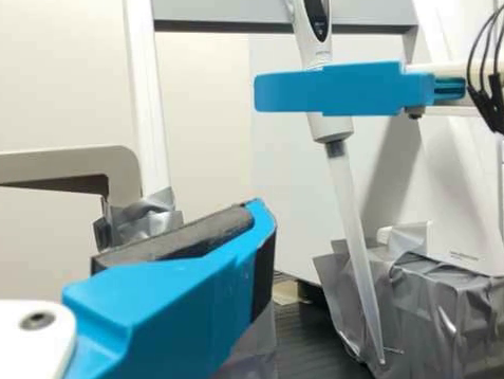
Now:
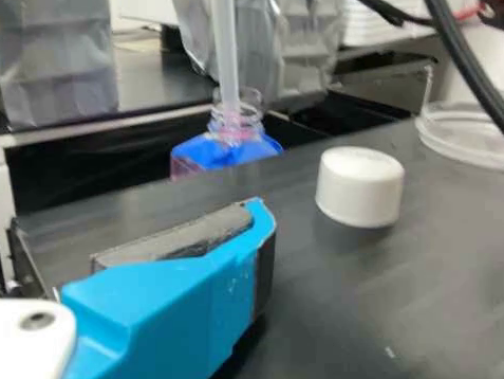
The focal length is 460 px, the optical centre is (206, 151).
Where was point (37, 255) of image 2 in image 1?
out of view
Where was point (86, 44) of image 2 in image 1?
out of view
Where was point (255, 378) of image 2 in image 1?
out of view
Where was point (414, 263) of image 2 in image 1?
out of view
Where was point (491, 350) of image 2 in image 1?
out of view
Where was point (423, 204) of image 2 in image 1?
out of view
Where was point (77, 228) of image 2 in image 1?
out of view
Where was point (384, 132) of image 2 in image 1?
out of view
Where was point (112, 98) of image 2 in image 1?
out of view
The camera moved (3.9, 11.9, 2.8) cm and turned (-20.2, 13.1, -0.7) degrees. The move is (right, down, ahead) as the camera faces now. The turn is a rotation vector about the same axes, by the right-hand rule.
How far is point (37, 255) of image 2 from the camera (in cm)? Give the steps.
Match in image 1: out of view, so can't triangulate
Estimated depth ≈ 20.1 cm
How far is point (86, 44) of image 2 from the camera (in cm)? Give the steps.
Match in image 1: out of view, so can't triangulate
Estimated depth ≈ 34.3 cm
